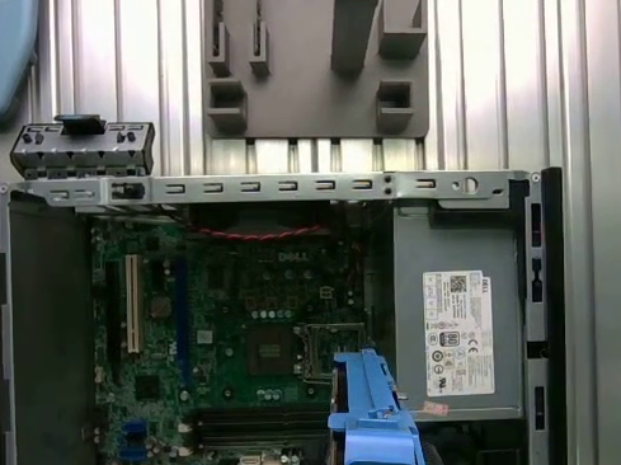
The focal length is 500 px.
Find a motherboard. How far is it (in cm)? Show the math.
Position in the image: (220, 332)
Edges: (96, 352), (360, 348)
Span in the image = sqrt((360 - 96)^2 + (352 - 348)^2) = 264 px
Real span: about 23.7 cm
Depth = focal length * real span / span in the image = 500 * 23.7 / 264 = 44.9 cm
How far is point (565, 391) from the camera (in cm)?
30.3
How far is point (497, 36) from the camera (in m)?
0.473
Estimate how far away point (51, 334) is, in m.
0.358
